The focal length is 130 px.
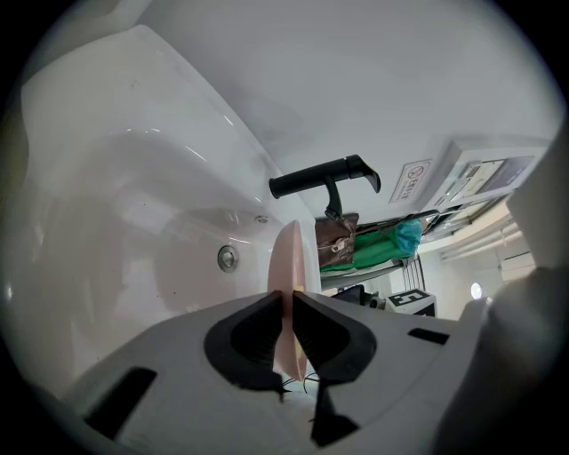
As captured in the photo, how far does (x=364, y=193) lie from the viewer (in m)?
0.463

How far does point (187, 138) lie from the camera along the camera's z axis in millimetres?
112

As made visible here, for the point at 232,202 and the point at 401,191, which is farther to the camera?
the point at 401,191

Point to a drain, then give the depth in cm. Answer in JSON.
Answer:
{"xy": [228, 259], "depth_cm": 28.7}

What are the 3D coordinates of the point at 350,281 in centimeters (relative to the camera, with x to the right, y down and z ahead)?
(45.0, 37.3, 83.4)

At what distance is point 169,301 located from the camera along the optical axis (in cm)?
14.6

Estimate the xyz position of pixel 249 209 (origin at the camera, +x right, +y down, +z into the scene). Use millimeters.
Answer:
(-66, -33, 242)

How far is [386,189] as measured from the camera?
442mm

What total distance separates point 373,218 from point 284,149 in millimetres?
604

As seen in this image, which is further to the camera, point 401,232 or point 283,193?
point 401,232

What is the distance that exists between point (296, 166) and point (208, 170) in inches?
9.64

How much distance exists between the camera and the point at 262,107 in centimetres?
19.3

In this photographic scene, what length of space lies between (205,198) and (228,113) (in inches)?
5.48

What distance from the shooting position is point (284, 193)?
271mm

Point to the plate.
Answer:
(286, 267)

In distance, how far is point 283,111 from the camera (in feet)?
0.676

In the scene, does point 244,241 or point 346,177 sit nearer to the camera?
point 346,177

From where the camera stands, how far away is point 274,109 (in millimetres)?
201

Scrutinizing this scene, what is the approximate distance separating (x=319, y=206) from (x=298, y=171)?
308 mm

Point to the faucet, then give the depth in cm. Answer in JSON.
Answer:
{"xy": [328, 179], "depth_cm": 22.4}
